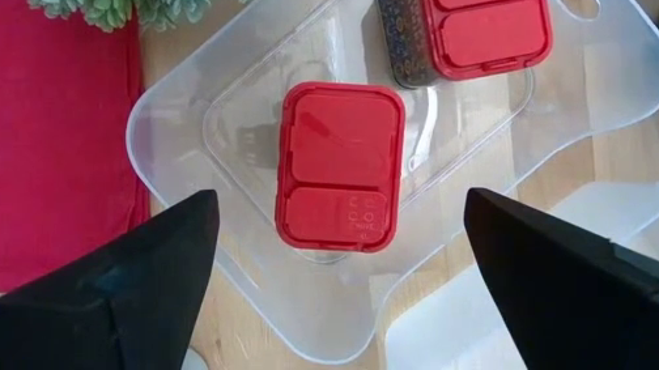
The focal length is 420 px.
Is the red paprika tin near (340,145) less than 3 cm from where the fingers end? No
